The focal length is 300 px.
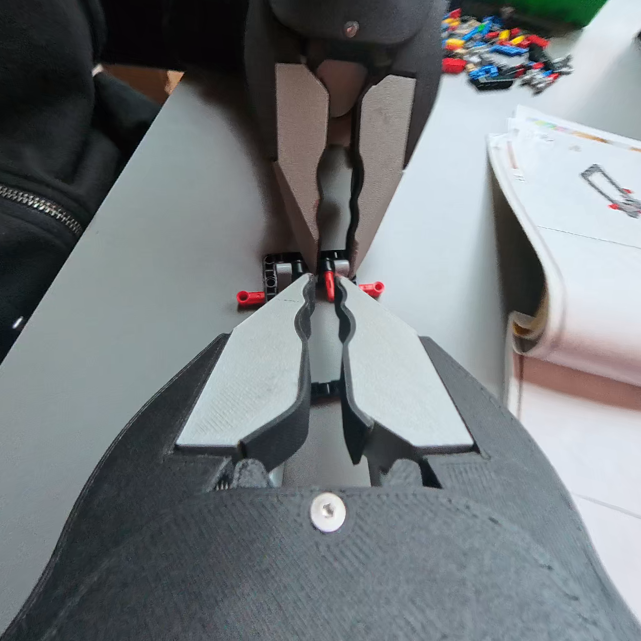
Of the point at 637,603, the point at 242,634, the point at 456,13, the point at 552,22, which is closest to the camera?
the point at 242,634

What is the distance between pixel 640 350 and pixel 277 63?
0.718 ft

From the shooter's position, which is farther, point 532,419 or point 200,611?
point 532,419

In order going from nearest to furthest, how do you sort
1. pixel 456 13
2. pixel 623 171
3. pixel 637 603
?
pixel 637 603 → pixel 623 171 → pixel 456 13

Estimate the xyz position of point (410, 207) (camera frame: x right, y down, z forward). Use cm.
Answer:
(6.6, -8.3, 21.4)

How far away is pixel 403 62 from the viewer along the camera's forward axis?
0.441 ft

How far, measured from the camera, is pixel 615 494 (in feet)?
0.486

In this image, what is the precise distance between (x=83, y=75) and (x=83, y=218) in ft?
0.323

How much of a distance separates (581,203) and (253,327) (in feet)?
0.838

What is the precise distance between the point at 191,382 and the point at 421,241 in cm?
17.7

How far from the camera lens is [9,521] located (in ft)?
0.431

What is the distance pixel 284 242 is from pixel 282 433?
14.7 centimetres

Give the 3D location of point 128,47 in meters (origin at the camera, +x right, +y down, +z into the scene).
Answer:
(-0.164, -0.235, 0.248)

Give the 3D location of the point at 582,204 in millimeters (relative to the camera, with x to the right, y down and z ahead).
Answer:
(191, -85, 210)

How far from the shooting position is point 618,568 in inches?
5.39

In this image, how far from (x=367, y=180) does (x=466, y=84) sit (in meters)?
0.234

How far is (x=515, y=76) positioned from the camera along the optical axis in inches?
11.31

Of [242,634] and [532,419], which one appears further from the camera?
[532,419]

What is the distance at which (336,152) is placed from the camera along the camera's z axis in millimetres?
228

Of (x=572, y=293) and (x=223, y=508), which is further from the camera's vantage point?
(x=572, y=293)

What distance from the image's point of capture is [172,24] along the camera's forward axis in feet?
0.740

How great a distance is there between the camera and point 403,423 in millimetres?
70

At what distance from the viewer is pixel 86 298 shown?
170mm
